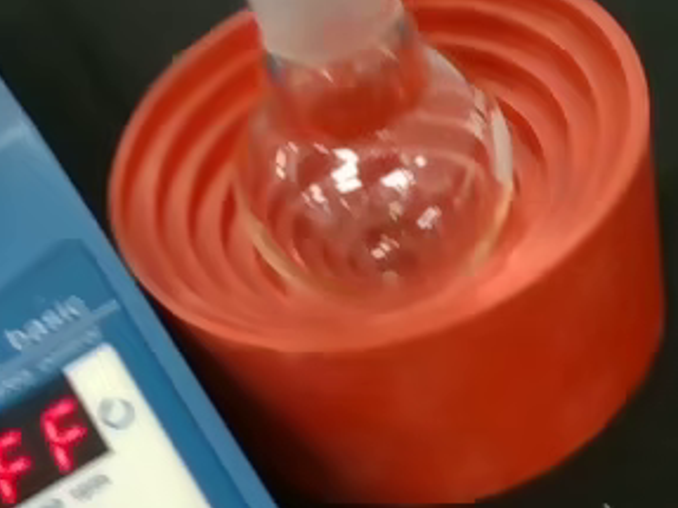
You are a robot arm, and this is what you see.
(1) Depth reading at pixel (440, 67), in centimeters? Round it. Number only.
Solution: 25
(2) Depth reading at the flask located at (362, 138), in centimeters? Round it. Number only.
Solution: 24
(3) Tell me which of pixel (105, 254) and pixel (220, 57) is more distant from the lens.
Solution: pixel (220, 57)
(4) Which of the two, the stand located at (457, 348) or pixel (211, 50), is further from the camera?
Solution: pixel (211, 50)
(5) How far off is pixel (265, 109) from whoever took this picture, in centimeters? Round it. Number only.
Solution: 25
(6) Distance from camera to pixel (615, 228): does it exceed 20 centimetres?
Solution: yes
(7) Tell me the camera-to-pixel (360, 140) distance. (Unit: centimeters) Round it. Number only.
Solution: 24
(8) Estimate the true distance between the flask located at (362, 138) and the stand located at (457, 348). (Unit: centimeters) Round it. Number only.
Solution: 4
